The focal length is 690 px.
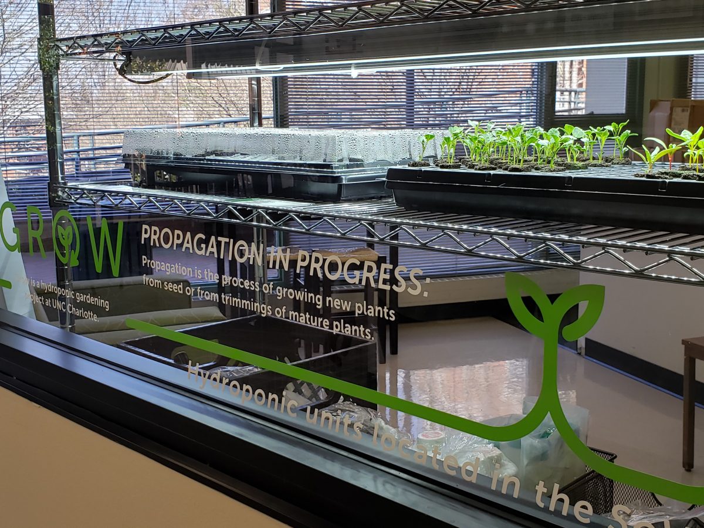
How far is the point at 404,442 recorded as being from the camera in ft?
3.22

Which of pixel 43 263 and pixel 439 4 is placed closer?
pixel 439 4

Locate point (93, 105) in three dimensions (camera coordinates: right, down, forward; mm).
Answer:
(-577, -354, 1538)

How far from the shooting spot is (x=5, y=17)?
169cm

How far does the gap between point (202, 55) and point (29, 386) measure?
86 centimetres

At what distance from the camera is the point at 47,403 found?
60.1 inches

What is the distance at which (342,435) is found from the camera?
1.06m

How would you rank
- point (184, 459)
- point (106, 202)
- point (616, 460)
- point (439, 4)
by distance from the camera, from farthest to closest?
point (106, 202)
point (184, 459)
point (439, 4)
point (616, 460)

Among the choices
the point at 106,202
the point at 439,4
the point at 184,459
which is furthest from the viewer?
the point at 106,202

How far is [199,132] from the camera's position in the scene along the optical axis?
1361 mm

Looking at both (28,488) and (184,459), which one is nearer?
(184,459)

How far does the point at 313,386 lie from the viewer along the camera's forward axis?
111 cm

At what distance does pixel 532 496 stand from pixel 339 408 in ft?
1.09

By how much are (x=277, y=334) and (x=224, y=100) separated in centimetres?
47

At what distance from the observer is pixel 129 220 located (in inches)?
58.3

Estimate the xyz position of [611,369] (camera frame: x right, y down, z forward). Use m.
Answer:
(0.30, 0.12, 0.79)

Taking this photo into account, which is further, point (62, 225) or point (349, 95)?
point (62, 225)

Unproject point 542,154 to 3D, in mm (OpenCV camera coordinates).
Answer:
(247, -142, 891)

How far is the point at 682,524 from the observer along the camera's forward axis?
73 cm

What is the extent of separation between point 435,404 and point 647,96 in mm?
472

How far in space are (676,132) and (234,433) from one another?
0.80 meters

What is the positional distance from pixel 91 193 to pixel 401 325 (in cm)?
91

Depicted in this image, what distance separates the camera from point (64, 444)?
148cm
